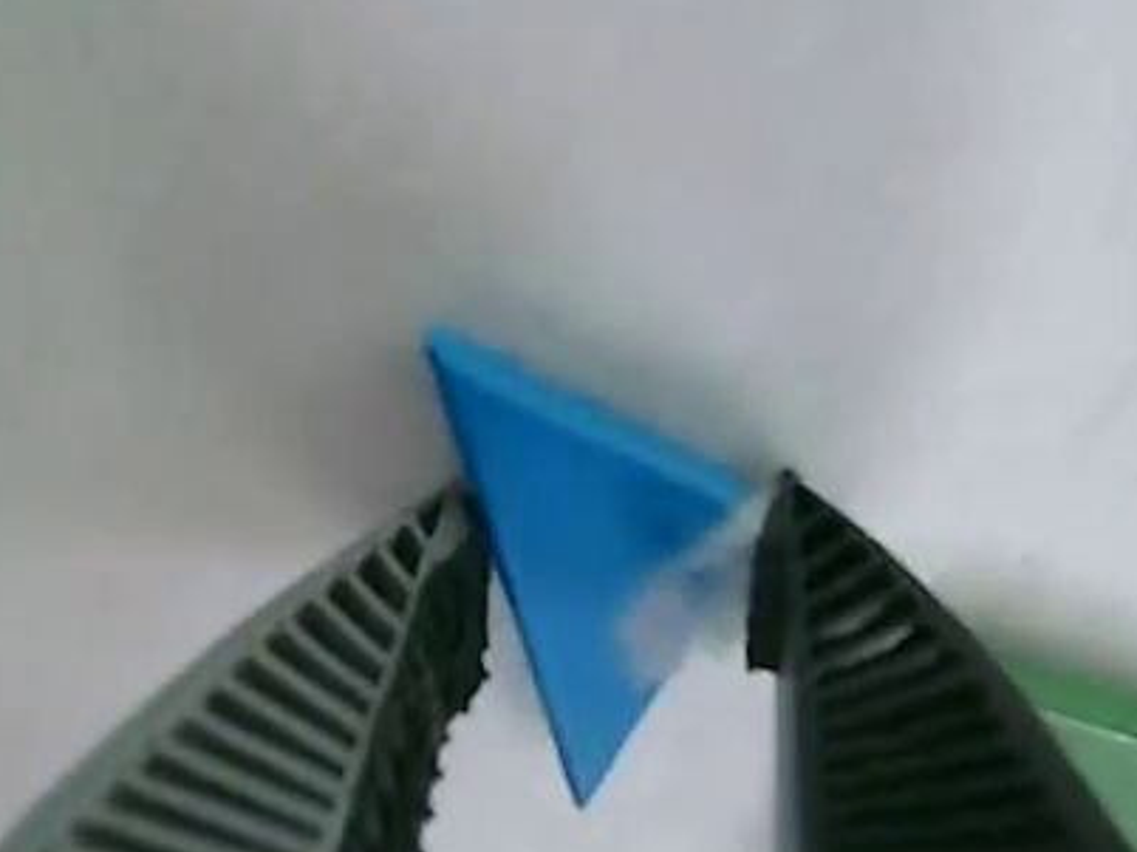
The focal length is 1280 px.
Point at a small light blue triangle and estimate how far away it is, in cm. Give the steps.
Position in the image: (569, 513)
Endpoints: (498, 571), (747, 487)
Apparent size = √((747 − 498)² + (571 − 487)²) = 263 px
Physical size ≈ 2.5 cm
Distance = focal length × physical size ÷ apparent size = 1280 × 2.5 ÷ 263 = 12.2 cm
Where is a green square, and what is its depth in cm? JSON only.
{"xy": [1135, 782], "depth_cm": 12.9}
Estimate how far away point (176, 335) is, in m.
0.117
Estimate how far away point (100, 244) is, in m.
0.114
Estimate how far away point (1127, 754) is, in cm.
12.8
